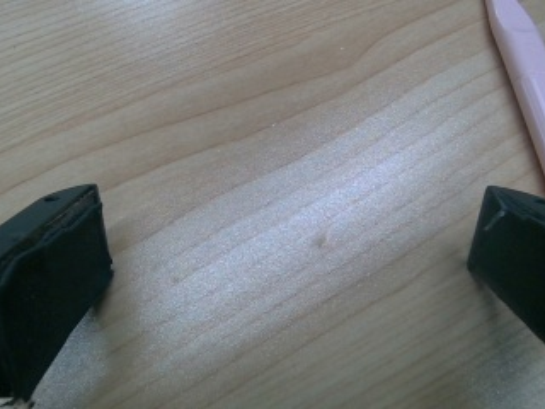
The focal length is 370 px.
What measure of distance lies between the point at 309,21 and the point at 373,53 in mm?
26

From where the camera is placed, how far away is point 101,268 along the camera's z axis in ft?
0.275

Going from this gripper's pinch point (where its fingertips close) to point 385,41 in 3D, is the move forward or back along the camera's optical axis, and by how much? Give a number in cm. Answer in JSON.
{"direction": "forward", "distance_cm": 1.8}

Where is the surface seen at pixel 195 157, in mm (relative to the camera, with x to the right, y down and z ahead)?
(-23, -14, 110)

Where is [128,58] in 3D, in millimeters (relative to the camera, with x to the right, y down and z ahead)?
(-48, -49, 123)

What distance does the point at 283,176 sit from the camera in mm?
108

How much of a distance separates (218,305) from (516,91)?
0.386ft

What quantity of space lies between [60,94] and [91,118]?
0.048 ft

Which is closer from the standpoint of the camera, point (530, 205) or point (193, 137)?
point (530, 205)

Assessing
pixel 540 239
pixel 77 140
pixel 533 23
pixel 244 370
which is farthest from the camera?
pixel 533 23

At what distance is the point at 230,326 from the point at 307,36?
0.326 ft

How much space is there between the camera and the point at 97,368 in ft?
0.286

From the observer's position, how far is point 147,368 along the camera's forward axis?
88mm

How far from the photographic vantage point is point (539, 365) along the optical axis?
3.59 inches

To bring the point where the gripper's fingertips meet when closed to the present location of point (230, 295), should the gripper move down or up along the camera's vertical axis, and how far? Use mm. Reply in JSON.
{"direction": "down", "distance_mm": 21}

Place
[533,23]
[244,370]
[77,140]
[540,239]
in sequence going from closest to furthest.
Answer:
[540,239]
[244,370]
[77,140]
[533,23]

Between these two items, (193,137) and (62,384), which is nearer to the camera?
(62,384)

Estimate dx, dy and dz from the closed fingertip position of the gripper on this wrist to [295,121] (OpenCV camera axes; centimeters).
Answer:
(-0.1, -2.8, 0.4)

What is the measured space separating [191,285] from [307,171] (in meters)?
0.046

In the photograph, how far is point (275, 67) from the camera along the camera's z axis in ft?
0.406

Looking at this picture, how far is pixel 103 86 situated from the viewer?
118mm

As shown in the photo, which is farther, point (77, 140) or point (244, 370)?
point (77, 140)

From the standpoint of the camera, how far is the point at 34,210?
0.070 m

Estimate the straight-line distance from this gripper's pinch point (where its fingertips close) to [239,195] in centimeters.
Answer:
1.9

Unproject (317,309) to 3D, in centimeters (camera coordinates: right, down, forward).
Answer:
(1.1, 2.7, 9.4)

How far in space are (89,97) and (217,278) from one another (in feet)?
0.236

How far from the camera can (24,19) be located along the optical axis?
0.128 metres
